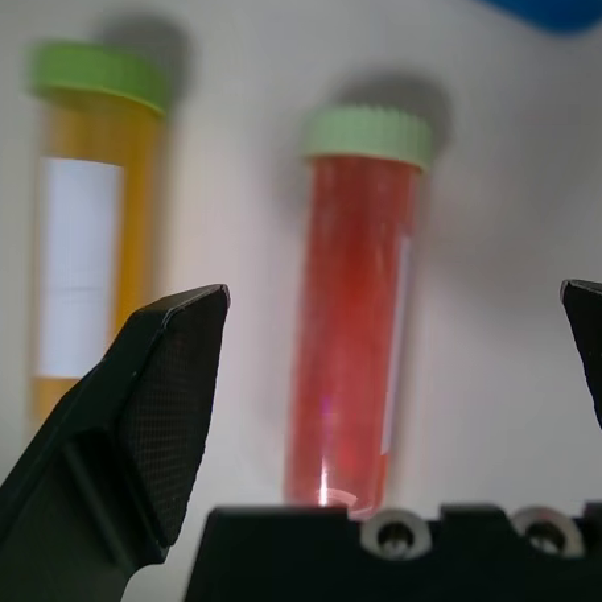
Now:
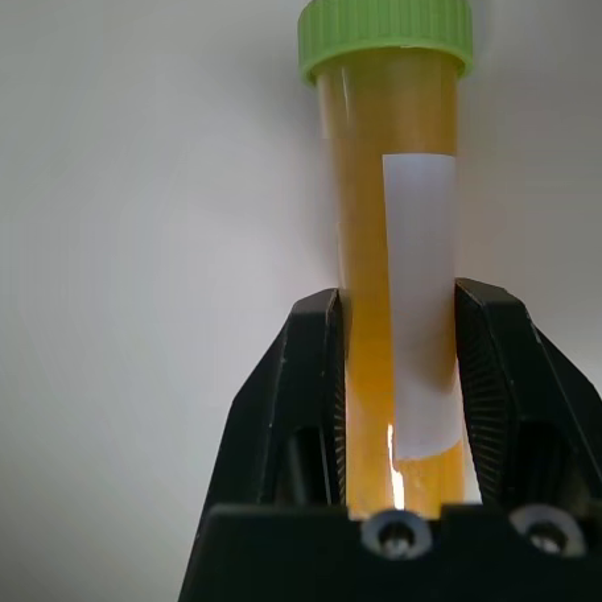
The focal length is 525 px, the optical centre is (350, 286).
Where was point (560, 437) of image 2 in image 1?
on the gripper
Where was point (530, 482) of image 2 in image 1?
on the gripper
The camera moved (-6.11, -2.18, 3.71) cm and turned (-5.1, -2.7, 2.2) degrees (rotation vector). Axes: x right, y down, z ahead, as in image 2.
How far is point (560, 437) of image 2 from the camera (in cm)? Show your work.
Match in image 1: it moves with the camera, so can't triangulate
Depth ≈ 6.5 cm
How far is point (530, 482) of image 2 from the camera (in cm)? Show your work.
Match in image 1: it moves with the camera, so can't triangulate
Depth ≈ 7.0 cm
